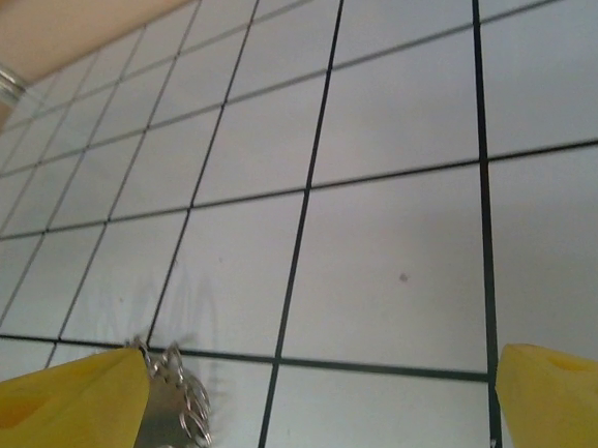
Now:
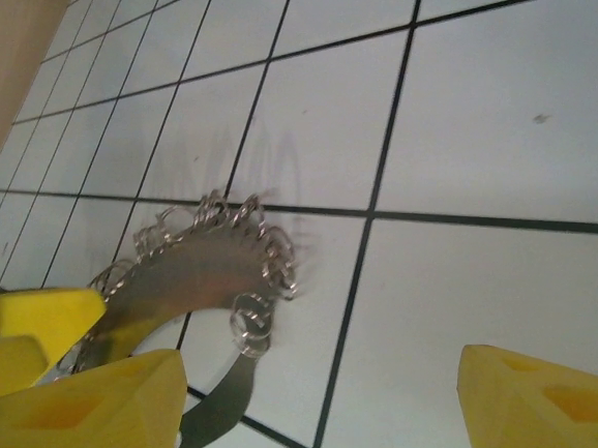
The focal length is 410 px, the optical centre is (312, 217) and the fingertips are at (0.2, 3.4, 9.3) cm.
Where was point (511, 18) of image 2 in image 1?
[385, 191]
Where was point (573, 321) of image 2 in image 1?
out of view
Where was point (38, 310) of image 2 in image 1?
out of view
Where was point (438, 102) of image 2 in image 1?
[328, 259]
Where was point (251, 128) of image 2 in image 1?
[174, 272]
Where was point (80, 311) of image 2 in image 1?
out of view
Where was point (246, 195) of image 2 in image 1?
[167, 340]
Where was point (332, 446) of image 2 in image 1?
out of view
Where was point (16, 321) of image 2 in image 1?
out of view
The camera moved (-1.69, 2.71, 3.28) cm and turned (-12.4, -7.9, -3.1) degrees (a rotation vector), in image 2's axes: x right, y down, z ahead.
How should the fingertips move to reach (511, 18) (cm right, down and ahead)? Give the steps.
In image 1: (385, 191)
Lens distortion: small
Without the rotation = (385, 191) rotated by (12.4, 7.9, 3.1) degrees = (453, 102)
Shift in y = 102 - 18 = 84 px
Pixels from centre = 102 - 217 = -115 px
Depth = (focal length * move down - pixels from centre * move ahead) / shift = (410 * 2.71 - (-115) * 3.28) / 84 = (1111.1 - (-377.2)) / 84 = 1488.3 / 84 = 17.7 cm
Right of the camera ~ 8.7 cm
Down from the camera ~ -8.7 cm
From the fingertips = (right, down, depth) - fingertips = (8.7, -8.7, 17.7) - (0.2, 3.4, 9.3) = (8.5, -12.1, 8.4) cm
Between the fingers? no
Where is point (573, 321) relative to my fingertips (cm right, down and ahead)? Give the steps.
In image 1: out of view, so can't triangulate
Estimated depth ~ 12.5 cm
Right of the camera = (x - centre x) * depth / focal length = (573 - 312) * 12.5 / 410 = 8.0 cm
Down from the camera = (y - centre y) * depth / focal length = (321 - 217) * 12.5 / 410 = 3.2 cm
From the fingertips = (right, down, depth) - fingertips = (8.0, 3.2, 12.5) - (0.2, 3.4, 9.3) = (7.8, -0.2, 3.2) cm
Between the fingers? no
